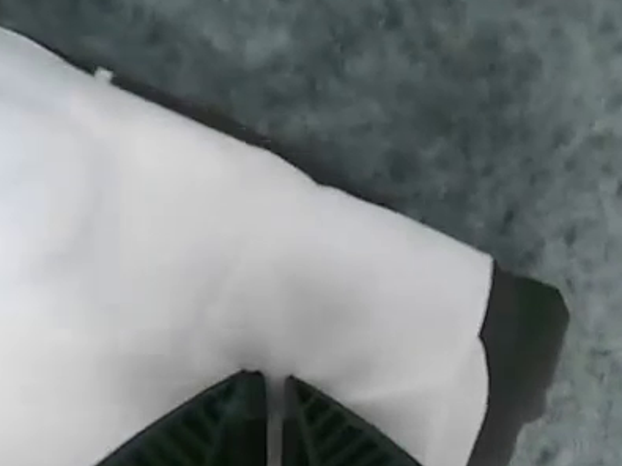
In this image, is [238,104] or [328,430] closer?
[328,430]

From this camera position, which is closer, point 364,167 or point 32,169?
point 32,169

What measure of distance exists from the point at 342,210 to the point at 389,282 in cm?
1.6

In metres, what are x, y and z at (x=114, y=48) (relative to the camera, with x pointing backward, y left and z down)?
(-0.142, 0.039, -0.036)

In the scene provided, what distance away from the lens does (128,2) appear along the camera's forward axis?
14.1 cm

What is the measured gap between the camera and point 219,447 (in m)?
0.110

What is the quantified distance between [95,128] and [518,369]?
3.90 inches

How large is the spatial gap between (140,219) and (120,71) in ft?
0.113

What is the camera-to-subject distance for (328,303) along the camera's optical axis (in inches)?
5.15

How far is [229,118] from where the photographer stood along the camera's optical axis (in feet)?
0.484

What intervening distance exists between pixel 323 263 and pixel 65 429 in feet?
0.184

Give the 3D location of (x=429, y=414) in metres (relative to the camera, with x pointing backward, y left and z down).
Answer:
(-0.133, -0.022, 0.035)

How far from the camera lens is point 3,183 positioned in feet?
0.416

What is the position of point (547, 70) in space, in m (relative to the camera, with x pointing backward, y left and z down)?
(-0.156, -0.051, -0.035)

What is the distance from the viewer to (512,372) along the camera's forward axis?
151 mm

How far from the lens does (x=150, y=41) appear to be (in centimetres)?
14.3

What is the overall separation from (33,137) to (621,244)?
0.125 metres

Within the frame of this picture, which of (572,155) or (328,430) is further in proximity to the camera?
(572,155)

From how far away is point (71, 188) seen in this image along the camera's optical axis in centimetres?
12.7

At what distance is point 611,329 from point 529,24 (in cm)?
7.0

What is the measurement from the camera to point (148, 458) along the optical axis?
104 millimetres
